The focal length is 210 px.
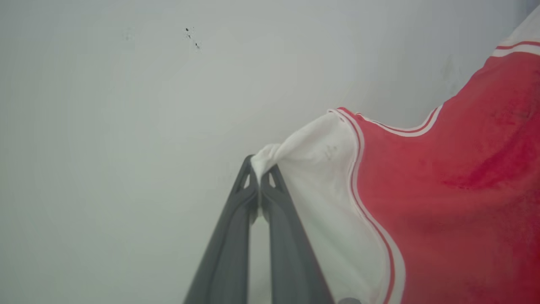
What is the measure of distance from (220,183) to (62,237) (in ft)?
1.024

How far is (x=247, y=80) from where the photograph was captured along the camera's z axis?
39.9 centimetres

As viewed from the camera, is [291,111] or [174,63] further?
[291,111]

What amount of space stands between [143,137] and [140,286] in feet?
1.207

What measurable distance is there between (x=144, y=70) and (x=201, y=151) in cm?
17.2

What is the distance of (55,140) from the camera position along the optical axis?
0.322 metres

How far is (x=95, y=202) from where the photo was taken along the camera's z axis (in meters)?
0.373

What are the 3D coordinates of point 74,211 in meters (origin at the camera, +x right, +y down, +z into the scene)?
(-0.357, 0.123, 0.364)

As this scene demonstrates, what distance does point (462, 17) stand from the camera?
49.3 centimetres

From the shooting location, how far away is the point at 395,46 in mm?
456

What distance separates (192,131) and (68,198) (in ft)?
0.814

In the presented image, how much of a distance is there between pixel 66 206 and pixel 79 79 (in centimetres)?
22.9

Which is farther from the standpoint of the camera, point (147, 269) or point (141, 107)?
point (147, 269)

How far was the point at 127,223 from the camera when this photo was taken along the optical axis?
16.28 inches

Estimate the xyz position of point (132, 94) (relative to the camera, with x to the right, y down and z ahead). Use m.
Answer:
(-0.236, -0.087, 0.354)

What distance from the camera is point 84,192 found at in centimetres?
36.0

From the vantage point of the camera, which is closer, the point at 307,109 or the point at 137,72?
the point at 137,72

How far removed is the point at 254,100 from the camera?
40.6 centimetres

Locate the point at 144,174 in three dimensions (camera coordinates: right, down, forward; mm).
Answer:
(-236, 56, 388)

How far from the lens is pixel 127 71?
0.344 m

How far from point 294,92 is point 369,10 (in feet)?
0.745
